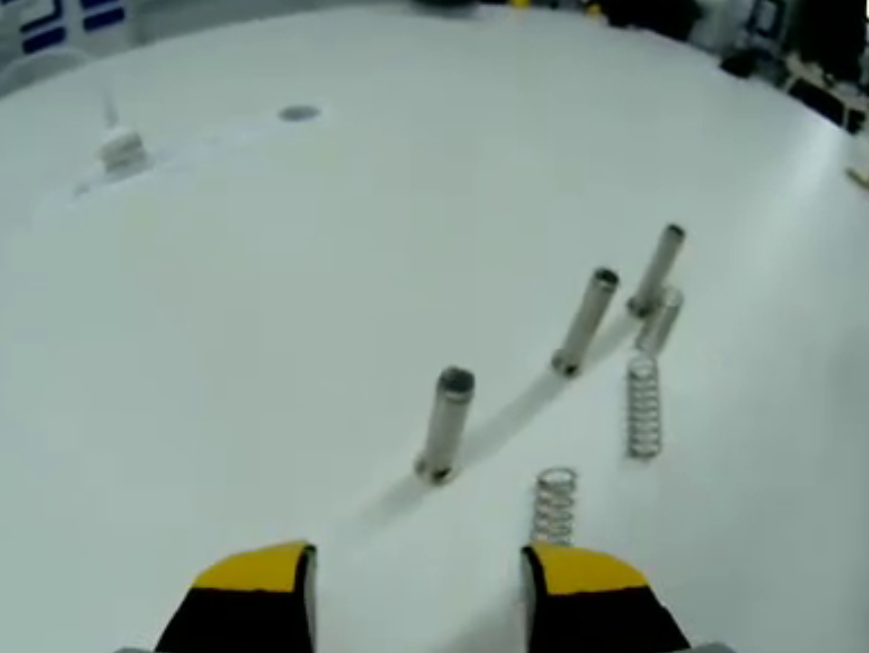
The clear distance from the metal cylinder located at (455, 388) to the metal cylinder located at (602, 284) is 0.074 m.
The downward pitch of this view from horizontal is 46°.
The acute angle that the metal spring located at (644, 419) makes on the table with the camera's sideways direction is 77°.
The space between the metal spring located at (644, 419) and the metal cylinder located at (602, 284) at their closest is 0.028 m.
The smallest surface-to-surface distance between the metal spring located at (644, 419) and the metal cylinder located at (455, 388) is 0.081 m.
